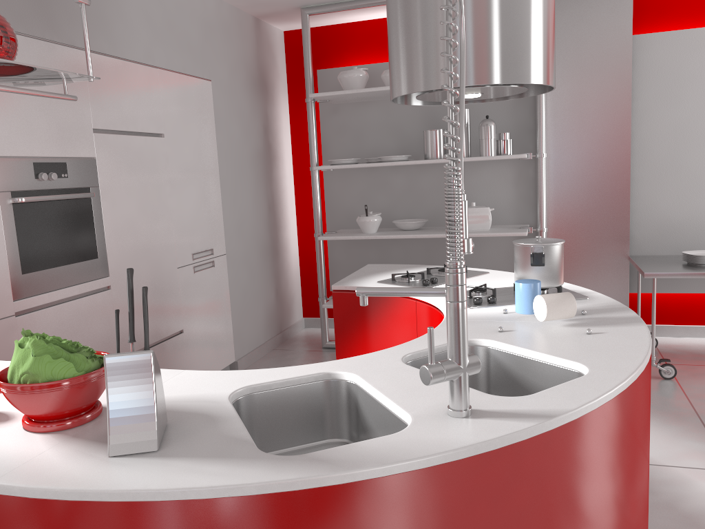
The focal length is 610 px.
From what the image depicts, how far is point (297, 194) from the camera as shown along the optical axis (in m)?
5.42

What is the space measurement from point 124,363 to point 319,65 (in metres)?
4.44

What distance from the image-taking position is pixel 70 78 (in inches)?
55.8

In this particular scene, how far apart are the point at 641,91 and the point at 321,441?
12.3ft

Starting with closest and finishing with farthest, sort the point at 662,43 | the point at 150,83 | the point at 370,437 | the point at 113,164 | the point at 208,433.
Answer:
the point at 208,433 → the point at 370,437 → the point at 113,164 → the point at 150,83 → the point at 662,43

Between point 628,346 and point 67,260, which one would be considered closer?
point 628,346

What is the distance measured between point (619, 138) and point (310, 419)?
358 centimetres

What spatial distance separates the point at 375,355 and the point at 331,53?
4.02 metres

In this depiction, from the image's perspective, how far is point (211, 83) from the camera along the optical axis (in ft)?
13.4

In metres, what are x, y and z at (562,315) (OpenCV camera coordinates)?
(0.62, 0.15, 1.81)

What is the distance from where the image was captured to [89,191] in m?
2.98

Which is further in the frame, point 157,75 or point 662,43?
point 662,43

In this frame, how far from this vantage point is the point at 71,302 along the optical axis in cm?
286

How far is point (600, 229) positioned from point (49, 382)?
13.1ft

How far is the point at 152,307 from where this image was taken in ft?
11.3

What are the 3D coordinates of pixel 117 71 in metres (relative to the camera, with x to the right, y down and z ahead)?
(-1.22, -1.00, 3.17)

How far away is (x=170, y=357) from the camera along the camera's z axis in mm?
3605

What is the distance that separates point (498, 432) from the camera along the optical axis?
3.72ft

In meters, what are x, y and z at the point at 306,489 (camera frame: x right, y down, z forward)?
(-0.08, 0.37, 1.01)

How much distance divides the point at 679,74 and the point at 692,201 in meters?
0.87

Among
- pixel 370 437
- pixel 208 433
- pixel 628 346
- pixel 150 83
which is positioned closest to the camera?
pixel 208 433

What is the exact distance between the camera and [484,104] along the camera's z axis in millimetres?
4542
